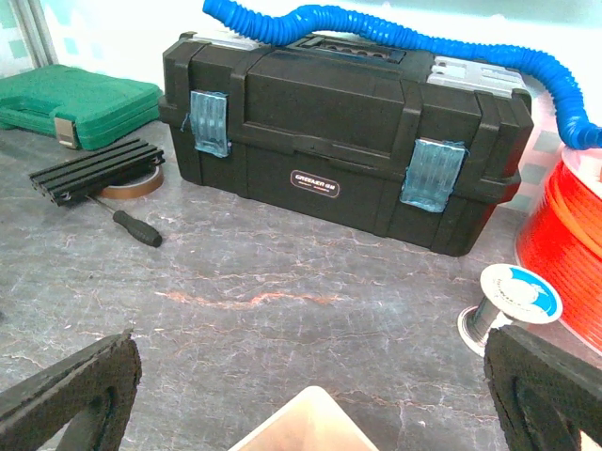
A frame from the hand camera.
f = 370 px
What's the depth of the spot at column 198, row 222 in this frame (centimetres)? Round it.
Approx. 44cm.
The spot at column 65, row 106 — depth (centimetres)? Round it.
Approx. 54cm.
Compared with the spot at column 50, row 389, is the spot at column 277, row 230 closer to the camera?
No.
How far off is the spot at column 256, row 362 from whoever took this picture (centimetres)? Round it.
Approx. 30cm.
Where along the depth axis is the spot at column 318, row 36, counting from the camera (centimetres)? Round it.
Approx. 48cm.
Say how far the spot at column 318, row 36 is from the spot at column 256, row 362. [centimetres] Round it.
Approx. 41cm.
